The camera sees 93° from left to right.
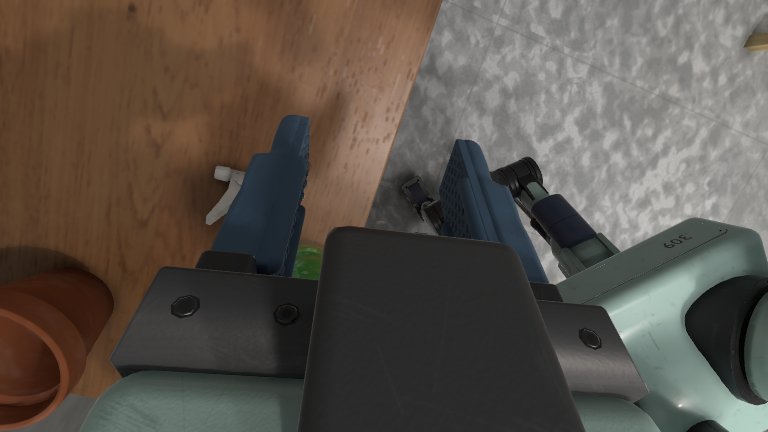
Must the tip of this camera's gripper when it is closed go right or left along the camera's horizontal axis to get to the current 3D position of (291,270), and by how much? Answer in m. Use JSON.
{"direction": "left", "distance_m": 0.028}

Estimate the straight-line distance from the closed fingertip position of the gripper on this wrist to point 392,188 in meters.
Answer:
1.108

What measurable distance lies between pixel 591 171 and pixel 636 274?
0.996 metres

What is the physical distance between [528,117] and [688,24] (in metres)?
0.608

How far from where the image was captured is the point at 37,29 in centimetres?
32.6

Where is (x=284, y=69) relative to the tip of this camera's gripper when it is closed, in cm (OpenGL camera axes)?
(-9.6, 11.9, -20.6)

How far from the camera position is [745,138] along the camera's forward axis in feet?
4.535

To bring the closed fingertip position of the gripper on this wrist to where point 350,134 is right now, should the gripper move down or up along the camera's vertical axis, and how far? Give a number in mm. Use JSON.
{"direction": "up", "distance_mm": 61}

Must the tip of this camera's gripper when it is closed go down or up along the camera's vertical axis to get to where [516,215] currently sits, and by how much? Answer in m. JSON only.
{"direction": "down", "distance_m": 0.025}

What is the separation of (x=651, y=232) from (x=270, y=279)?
69.06 inches

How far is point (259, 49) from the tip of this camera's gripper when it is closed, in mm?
267

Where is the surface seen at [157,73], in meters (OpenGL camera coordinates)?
(-0.215, 0.135, -0.349)

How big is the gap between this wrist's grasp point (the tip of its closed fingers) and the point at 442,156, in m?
1.127

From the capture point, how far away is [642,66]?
1.248 meters

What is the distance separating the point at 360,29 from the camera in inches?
14.18

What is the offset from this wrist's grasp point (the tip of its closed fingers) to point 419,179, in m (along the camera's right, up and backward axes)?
(0.122, 0.098, -1.083)

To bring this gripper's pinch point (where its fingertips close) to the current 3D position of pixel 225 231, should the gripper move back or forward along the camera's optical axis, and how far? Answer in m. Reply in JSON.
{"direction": "back", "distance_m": 0.064}

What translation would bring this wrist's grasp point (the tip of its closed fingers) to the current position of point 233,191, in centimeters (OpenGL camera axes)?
(-14.3, -0.2, -19.8)

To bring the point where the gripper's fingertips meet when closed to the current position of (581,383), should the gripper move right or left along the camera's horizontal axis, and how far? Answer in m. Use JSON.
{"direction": "right", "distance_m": 0.038}

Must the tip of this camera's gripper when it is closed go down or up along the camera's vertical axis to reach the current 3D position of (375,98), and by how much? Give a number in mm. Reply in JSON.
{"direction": "up", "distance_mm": 97}
